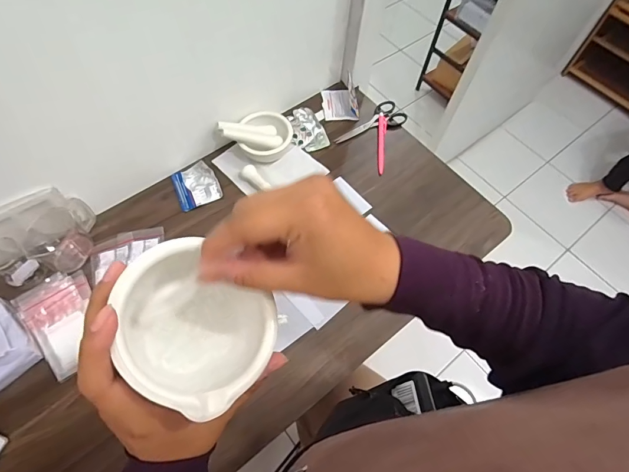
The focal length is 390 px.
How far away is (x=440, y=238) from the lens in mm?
665

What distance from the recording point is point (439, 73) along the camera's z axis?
5.781ft

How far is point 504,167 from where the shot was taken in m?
1.658

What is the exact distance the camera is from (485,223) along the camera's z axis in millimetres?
666

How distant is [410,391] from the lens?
445 millimetres

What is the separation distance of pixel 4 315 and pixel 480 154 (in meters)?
1.682

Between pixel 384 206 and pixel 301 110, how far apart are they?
0.256m

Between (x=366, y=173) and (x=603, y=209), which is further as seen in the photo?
(x=603, y=209)

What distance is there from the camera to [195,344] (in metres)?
0.261

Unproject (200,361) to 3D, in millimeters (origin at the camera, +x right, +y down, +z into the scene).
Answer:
(-75, 83, 259)

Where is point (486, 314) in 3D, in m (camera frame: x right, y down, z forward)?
(0.114, 0.052, 0.260)

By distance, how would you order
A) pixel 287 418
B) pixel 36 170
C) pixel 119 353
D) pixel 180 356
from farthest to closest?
pixel 36 170, pixel 287 418, pixel 180 356, pixel 119 353

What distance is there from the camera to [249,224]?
0.206 meters

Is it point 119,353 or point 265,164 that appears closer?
point 119,353

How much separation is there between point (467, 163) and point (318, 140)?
3.841ft

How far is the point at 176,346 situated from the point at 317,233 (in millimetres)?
127

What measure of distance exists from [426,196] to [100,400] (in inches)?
23.51

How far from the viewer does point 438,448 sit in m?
0.221

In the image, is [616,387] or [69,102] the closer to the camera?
[616,387]

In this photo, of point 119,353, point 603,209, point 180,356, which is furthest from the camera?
point 603,209

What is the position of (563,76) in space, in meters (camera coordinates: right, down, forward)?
(1.244, -0.799, 1.963)

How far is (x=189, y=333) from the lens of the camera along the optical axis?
0.857ft

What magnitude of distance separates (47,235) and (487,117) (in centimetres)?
168.4
